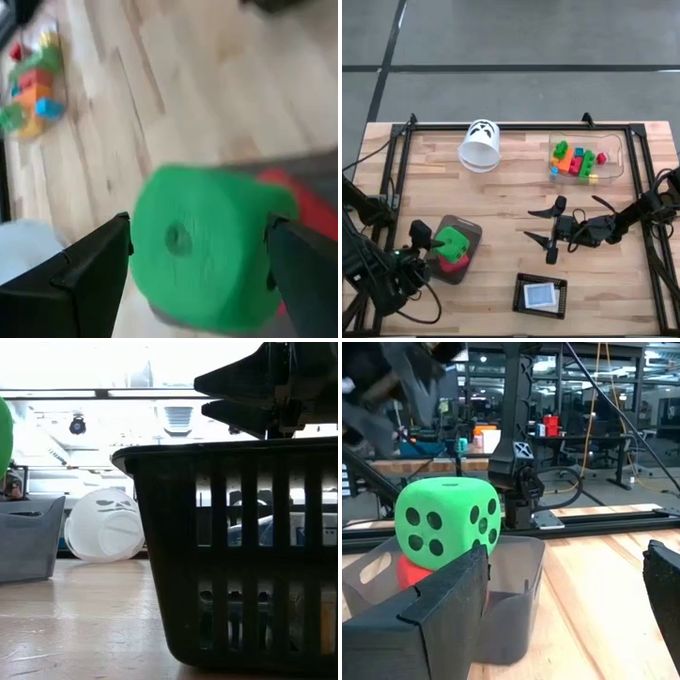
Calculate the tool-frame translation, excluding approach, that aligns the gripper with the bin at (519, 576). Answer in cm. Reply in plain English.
4.1 cm to the left and 16.3 cm down, then it's aligned.

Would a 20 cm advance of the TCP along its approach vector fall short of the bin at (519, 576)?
yes

